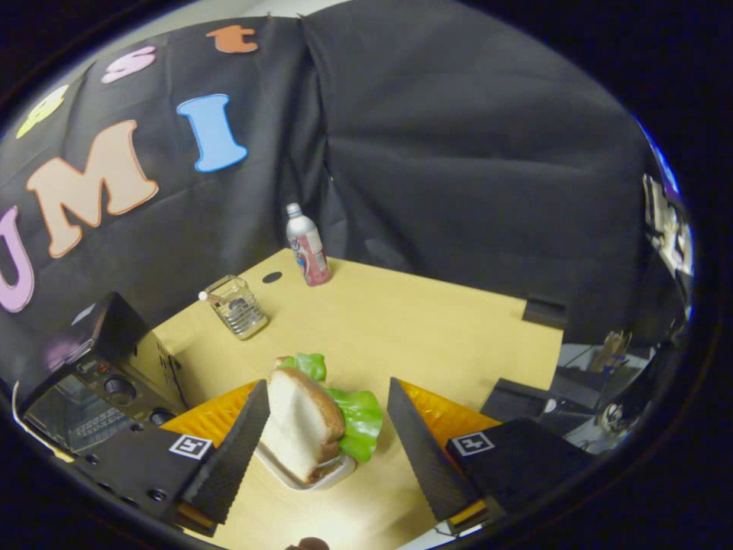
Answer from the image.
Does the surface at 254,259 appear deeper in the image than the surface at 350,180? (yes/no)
no

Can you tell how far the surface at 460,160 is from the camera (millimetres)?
626 mm

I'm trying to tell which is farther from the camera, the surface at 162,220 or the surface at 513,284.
the surface at 513,284

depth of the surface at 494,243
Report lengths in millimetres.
708 mm

